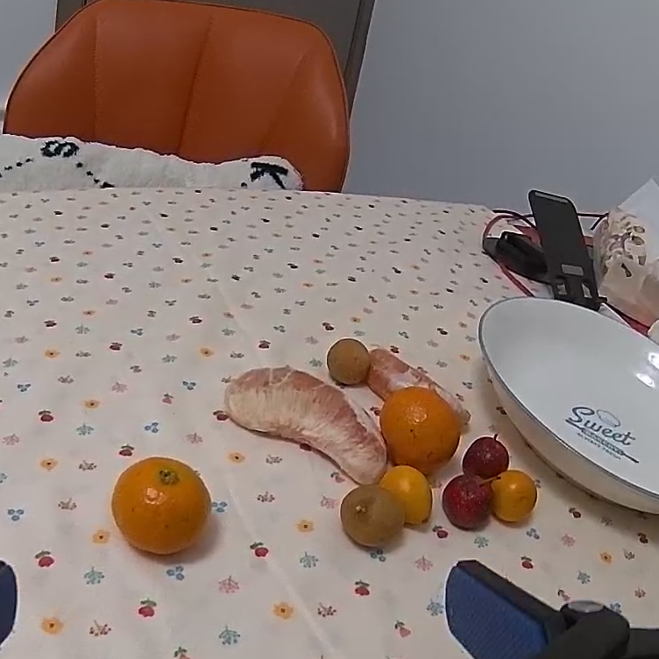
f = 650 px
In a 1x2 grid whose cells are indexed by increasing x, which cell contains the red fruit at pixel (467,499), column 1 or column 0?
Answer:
column 1
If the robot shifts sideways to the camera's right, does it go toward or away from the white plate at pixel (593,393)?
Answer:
toward
